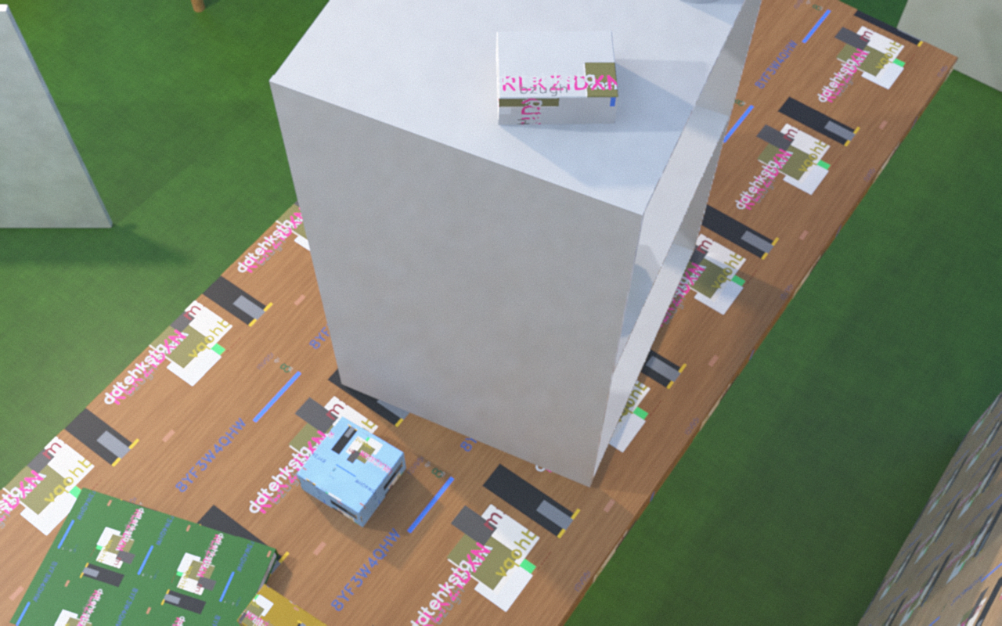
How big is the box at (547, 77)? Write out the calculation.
Actual span ≈ 9.1 cm
Endpoints: (497, 78), (616, 76)
Span in pixels = √((616 − 497)² + (78 − 76)²) = 119 px
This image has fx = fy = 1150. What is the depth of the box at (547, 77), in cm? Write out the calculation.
Distance = focal length × actual span / span in pixels = 1150 × 9.1 / 119 = 87.9 cm
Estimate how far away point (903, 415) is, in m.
2.306
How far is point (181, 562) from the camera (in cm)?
122.2
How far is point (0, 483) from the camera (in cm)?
221.5
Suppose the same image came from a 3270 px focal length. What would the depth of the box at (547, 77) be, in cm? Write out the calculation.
Distance = focal length × actual span / span in pixels = 3270 × 9.1 / 119 = 250.1 cm
